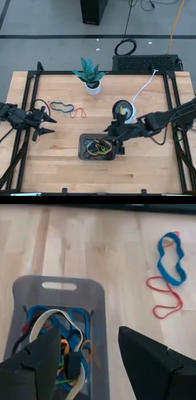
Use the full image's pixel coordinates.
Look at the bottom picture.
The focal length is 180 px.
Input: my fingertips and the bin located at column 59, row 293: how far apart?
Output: 197 millimetres
